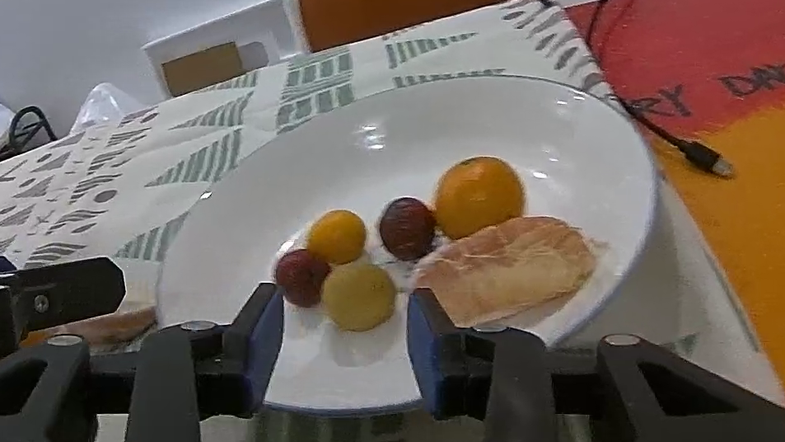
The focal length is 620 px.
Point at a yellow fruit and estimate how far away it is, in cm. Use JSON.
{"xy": [335, 238], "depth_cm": 25.8}
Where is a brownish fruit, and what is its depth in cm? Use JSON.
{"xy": [404, 223], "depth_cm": 25.2}
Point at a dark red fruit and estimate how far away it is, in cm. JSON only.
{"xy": [299, 271], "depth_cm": 24.8}
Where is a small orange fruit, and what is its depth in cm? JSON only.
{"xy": [478, 193], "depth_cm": 23.8}
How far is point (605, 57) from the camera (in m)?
0.385
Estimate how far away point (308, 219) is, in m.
0.305
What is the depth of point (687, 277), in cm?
18.7
